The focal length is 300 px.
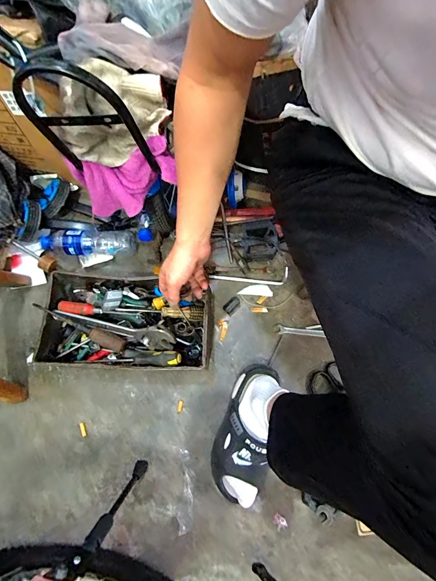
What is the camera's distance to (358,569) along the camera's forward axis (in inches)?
23.54

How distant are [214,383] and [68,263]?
0.506 meters

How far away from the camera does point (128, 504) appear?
2.104 feet

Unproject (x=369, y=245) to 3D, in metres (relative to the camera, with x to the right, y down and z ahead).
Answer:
(0.148, -0.044, 0.292)

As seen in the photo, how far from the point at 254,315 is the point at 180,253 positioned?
1.072 ft

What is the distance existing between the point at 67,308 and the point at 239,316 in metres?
0.393

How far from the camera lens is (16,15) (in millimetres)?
525

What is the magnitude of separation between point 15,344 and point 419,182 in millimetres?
874

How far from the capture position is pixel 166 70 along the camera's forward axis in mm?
454

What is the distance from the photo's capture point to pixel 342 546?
60.3 cm

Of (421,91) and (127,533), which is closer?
(421,91)

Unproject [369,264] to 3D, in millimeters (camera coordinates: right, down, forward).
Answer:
(143, -25, 285)

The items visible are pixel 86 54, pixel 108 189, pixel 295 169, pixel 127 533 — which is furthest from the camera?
pixel 127 533

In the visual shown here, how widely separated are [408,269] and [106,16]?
55.3 cm

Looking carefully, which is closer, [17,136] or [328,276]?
[328,276]

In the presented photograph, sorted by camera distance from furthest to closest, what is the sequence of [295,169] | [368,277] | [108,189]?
[108,189] → [295,169] → [368,277]

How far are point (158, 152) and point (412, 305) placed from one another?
392 millimetres

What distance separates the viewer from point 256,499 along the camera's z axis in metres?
0.619

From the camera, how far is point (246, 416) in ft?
1.971

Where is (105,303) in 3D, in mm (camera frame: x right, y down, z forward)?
(-237, 27, 639)

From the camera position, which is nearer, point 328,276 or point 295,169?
point 328,276

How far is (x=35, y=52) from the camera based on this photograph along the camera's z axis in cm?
48.1

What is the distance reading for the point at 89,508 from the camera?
64.7 centimetres
